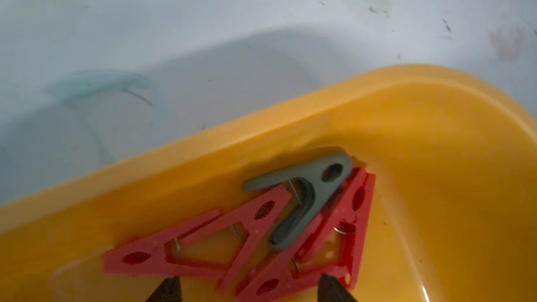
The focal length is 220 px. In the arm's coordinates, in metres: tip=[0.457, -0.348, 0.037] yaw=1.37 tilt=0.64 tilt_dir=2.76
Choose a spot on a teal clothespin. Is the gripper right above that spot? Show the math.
Teal clothespin: at (320, 175)
Going straight down, the gripper lands at: (245, 266)
Offset right in the picture ≈ 0.038 m
Offset up in the picture ≈ 0.041 m
Picture right, in the arm's axes = (cos(yaw), sin(yaw)) = (cos(1.37), sin(1.37)) = (0.199, 0.980)
Picture up, in the arm's axes = (-sin(yaw), cos(yaw)) = (-0.980, 0.199)
Move = offset right × picture right + offset up × picture up = 0.038 × (0.199, 0.980) + 0.041 × (-0.980, 0.199) = (-0.033, 0.045) m
Target = tip + move = (0.457, -0.348) + (-0.033, 0.045) = (0.424, -0.303) m
Length of the move = √((-0.033)² + 0.045²) = 0.056 m
Lined up (within 0.02 m)? 0.056 ≥ 0.02, so no
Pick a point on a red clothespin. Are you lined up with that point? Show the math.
Red clothespin: at (349, 215)
Going straight down, the gripper lands at: (245, 266)
Offset right in the picture ≈ 0.052 m
Offset up in the picture ≈ 0.023 m
Picture right, in the arm's axes = (cos(yaw), sin(yaw)) = (cos(1.37), sin(1.37)) = (0.199, 0.980)
Picture up, in the arm's axes = (-sin(yaw), cos(yaw)) = (-0.980, 0.199)
Move = offset right × picture right + offset up × picture up = 0.052 × (0.199, 0.980) + 0.023 × (-0.980, 0.199) = (-0.012, 0.056) m
Target = tip + move = (0.457, -0.348) + (-0.012, 0.056) = (0.445, -0.292) m
Length of the move = √((-0.012)² + 0.056²) = 0.057 m
Lined up (within 0.02 m)? 0.057 ≥ 0.02, so no
